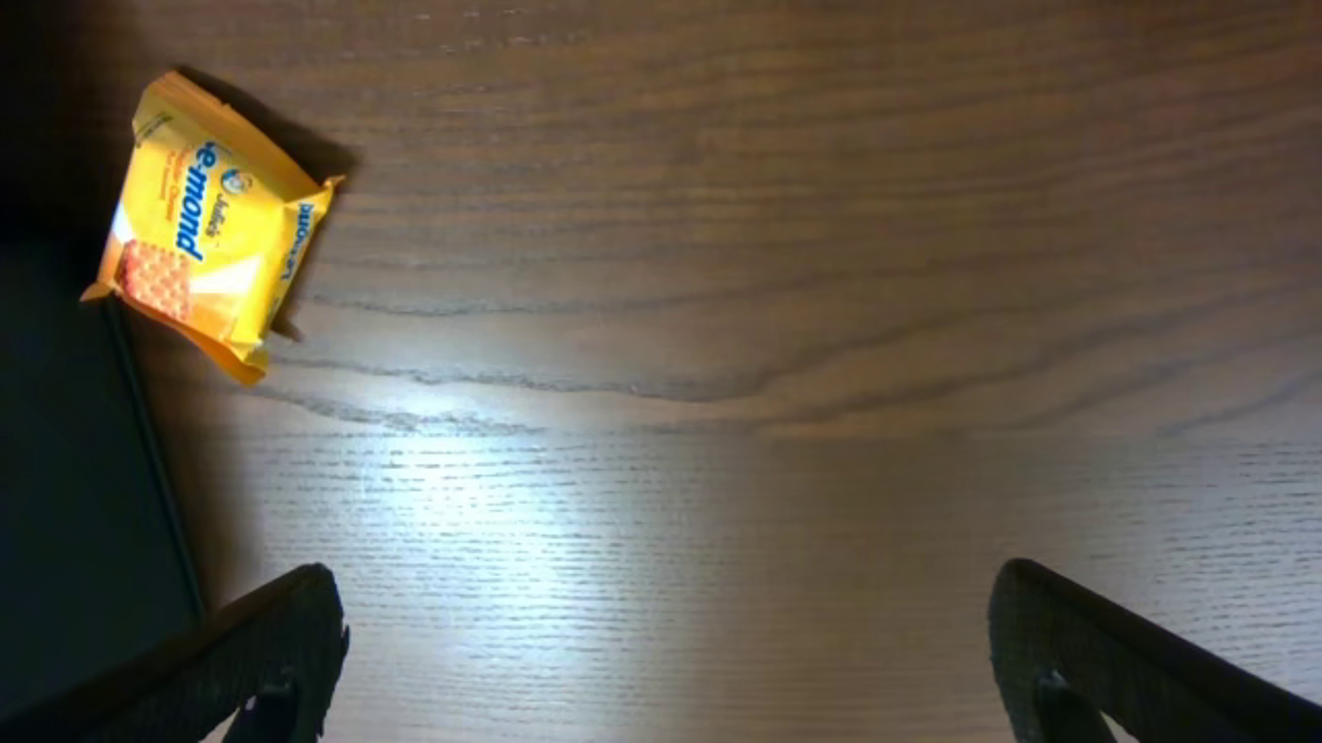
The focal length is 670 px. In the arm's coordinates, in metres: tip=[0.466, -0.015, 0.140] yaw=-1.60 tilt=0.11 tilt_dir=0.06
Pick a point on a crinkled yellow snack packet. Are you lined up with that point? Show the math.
Crinkled yellow snack packet: pixel (222, 207)
Spot straight below the gripper: (662, 336)
Offset right in the image ≈ -0.133 m
Offset up in the image ≈ 0.046 m
Image right, in the arm's axes = (cos(yaw), sin(yaw)) = (cos(-1.60), sin(-1.60)) = (-0.029, -1.000)
Image up, in the arm's axes = (-sin(yaw), cos(yaw)) = (1.000, -0.029)
Move = offset right × image right + offset up × image up = -0.133 × (-0.029, -1.000) + 0.046 × (1.000, -0.029) = (0.050, 0.132) m
New position = tip + move = (0.466, -0.015) + (0.050, 0.132) = (0.516, 0.117) m
Distance to move = √(0.050² + 0.132²) = 0.141 m
Lined up (within 0.02 m)? 0.141 ≥ 0.02, so no
